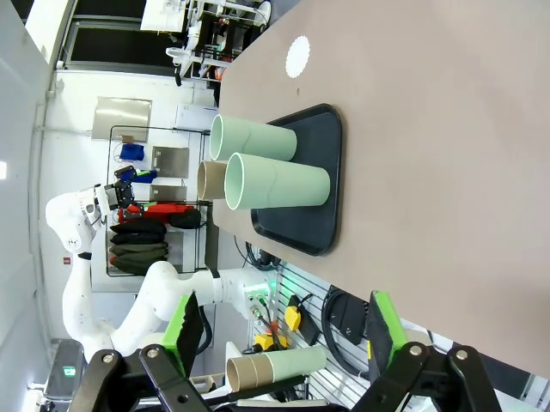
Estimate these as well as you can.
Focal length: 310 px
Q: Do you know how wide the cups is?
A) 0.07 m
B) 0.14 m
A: A)
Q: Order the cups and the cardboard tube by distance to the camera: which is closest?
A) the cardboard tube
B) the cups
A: B)
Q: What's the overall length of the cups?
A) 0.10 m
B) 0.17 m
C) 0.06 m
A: B)
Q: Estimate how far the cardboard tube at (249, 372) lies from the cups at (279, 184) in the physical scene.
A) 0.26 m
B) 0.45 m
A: B)
